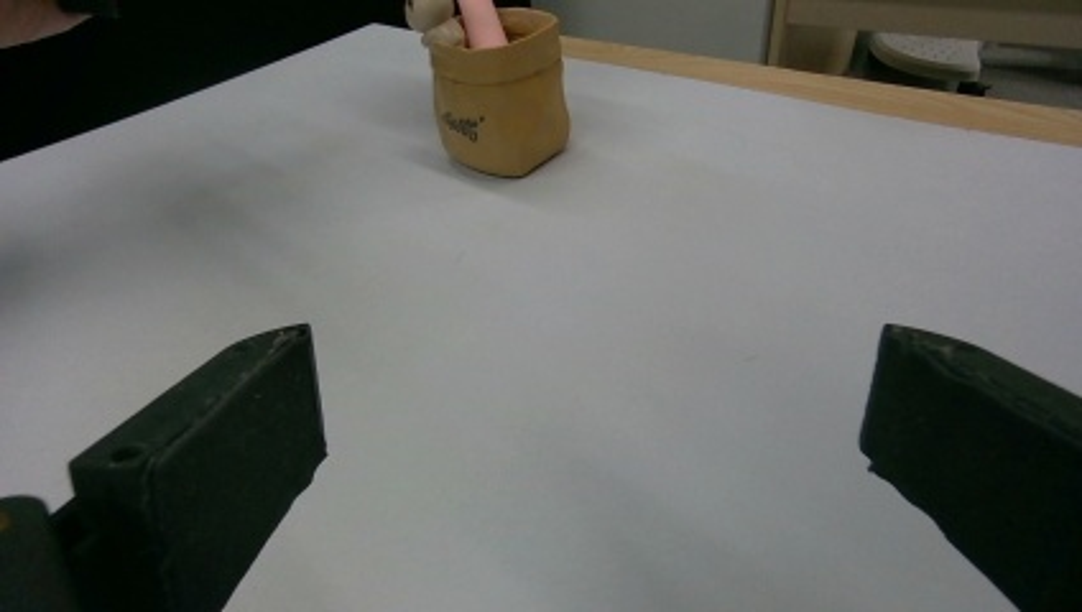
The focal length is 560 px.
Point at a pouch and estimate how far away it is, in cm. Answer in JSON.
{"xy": [501, 108], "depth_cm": 30.6}
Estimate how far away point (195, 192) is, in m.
0.379
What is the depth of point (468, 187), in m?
0.334
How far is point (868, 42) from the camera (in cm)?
170.7
